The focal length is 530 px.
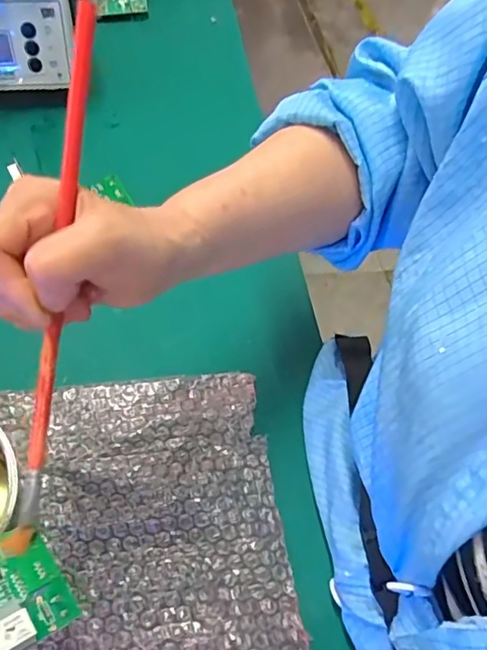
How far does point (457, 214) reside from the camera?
266 mm

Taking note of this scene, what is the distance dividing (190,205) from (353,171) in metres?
0.104

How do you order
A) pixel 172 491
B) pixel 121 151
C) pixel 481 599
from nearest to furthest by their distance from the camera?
pixel 481 599, pixel 172 491, pixel 121 151

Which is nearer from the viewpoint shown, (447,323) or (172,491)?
(447,323)

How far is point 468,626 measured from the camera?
6.82 inches

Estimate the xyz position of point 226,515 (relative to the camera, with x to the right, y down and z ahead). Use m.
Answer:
(-0.014, 0.136, 0.367)

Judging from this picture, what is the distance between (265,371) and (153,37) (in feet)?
1.950

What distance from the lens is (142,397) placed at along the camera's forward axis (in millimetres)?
410

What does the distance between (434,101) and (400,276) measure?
0.089 meters

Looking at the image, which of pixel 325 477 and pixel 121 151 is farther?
pixel 121 151

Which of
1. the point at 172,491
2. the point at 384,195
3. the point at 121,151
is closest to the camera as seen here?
the point at 384,195

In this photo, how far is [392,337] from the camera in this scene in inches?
10.78

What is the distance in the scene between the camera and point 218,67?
961mm

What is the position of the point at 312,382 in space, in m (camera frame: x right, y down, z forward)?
(0.051, 0.047, 0.417)

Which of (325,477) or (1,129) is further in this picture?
(1,129)

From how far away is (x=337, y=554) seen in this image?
338 millimetres

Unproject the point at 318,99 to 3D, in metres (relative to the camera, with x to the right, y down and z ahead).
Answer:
(0.042, -0.132, 0.331)

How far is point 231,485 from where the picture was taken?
1.248ft

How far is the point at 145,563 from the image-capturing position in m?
0.345

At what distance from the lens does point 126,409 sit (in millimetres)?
404

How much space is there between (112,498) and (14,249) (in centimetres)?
21.3

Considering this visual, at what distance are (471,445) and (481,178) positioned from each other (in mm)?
120

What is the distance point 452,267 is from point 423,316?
0.024 meters
